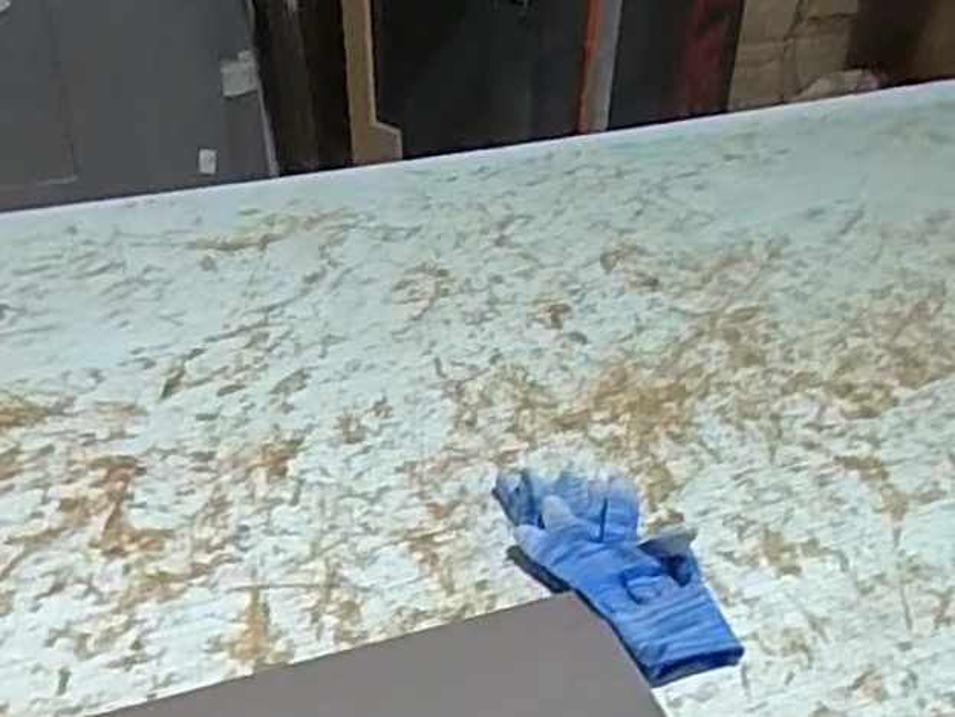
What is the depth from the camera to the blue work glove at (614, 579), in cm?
69.3
